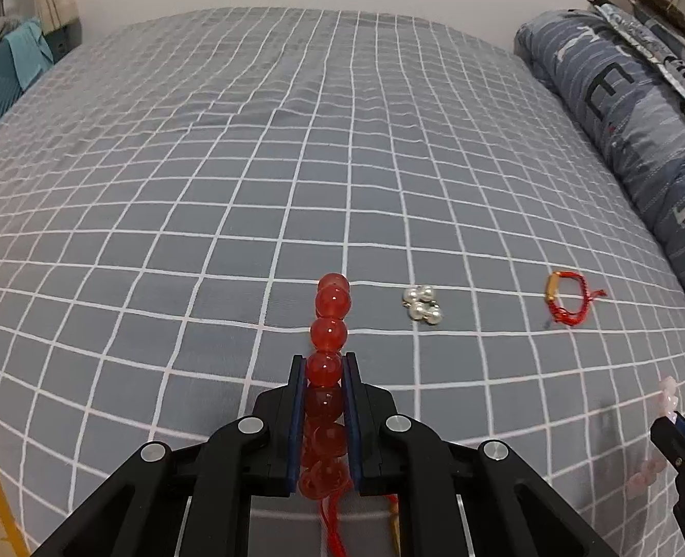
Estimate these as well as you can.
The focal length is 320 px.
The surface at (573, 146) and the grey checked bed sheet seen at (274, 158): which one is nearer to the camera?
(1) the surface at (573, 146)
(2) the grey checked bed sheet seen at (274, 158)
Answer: 2
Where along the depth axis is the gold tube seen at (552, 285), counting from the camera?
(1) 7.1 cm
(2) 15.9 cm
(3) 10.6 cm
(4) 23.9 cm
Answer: 4
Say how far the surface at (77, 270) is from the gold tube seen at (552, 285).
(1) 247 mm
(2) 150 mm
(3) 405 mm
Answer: 3
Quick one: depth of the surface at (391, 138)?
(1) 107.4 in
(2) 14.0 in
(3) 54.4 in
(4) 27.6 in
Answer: 2
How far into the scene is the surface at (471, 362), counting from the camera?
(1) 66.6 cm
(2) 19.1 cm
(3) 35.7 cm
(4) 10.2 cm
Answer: 2
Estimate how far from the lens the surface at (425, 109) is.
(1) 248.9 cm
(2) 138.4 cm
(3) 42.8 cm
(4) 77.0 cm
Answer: 3
